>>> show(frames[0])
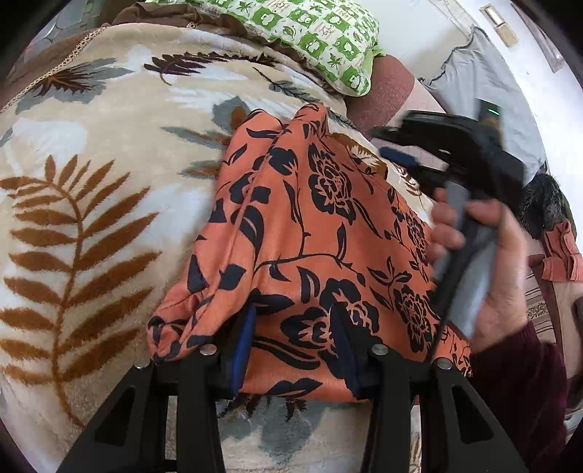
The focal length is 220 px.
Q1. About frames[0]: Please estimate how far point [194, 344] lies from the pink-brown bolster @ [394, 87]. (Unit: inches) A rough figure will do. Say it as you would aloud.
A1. twenty-two inches

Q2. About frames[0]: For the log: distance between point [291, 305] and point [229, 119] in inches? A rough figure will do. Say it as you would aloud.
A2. seven inches

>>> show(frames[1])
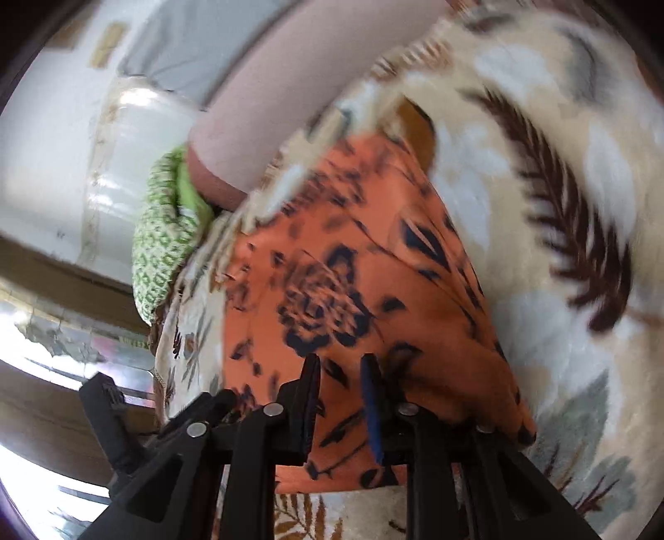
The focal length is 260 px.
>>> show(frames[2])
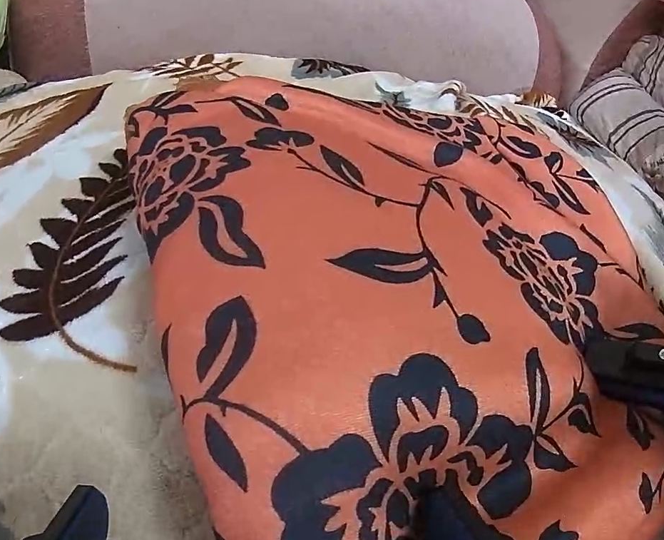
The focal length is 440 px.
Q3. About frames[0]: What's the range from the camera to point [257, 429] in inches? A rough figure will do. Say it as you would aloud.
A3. four inches

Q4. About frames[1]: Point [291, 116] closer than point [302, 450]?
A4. no

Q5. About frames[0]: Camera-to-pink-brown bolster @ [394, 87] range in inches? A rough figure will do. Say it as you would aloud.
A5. fourteen inches

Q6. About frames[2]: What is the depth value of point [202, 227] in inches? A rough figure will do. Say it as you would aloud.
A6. five inches

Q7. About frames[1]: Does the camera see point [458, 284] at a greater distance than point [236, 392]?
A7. no

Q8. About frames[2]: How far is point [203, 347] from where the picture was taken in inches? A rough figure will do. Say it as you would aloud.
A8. four inches

